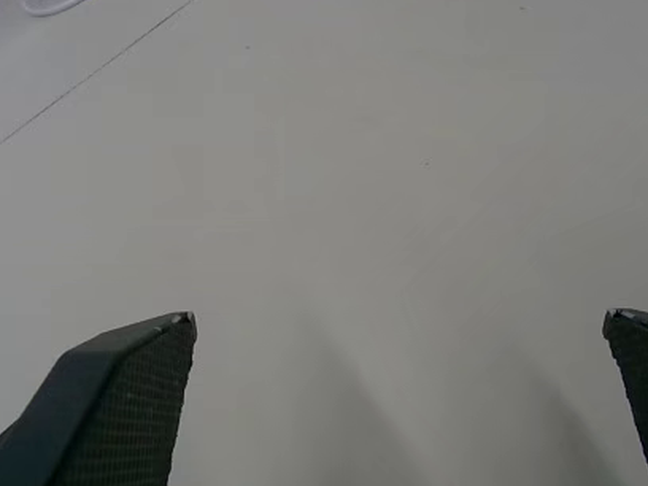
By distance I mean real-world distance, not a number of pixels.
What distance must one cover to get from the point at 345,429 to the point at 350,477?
10mm

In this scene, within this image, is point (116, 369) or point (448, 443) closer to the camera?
point (116, 369)

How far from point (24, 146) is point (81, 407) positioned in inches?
9.48

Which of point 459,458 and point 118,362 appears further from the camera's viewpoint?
point 459,458

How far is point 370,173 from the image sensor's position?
0.576 feet

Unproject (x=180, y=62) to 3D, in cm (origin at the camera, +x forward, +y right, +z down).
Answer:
(25.7, -5.8, -7.2)

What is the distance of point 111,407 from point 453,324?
8.6cm

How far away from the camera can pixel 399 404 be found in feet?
0.438

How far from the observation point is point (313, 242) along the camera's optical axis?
0.558 ft

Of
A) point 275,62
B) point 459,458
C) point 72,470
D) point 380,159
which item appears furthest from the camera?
point 275,62

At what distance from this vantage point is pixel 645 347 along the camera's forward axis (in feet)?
0.278

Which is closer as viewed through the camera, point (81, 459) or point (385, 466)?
point (81, 459)

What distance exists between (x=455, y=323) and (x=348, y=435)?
34 mm

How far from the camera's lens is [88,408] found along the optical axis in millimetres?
66

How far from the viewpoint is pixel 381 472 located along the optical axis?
127 millimetres

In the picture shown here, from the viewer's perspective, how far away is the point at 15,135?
285 mm

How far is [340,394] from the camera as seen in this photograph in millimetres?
140

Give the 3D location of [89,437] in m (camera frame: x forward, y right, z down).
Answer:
(0.064, -0.024, 0.020)

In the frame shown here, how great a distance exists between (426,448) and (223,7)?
0.689 ft

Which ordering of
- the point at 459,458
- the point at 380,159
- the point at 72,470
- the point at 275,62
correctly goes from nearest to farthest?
the point at 72,470 < the point at 459,458 < the point at 380,159 < the point at 275,62

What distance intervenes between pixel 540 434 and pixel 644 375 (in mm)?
36

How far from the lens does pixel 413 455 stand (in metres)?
0.126

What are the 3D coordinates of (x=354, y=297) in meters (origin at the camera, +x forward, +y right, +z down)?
(0.154, 0.007, 0.014)
